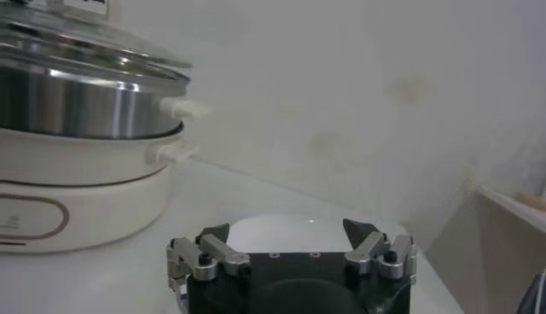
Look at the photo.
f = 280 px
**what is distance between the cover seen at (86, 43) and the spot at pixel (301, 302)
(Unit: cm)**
Approx. 31 cm.

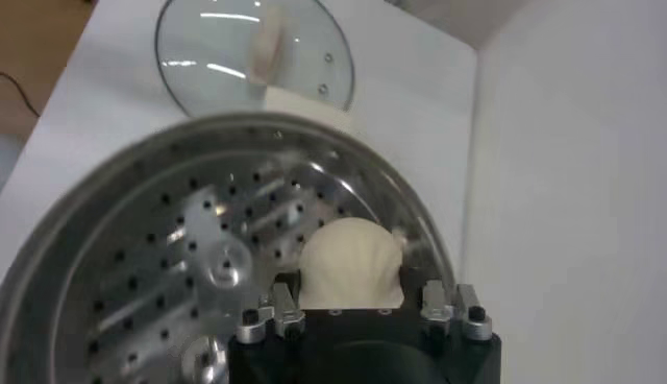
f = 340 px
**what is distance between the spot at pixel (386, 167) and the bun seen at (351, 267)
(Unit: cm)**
Approx. 9 cm.

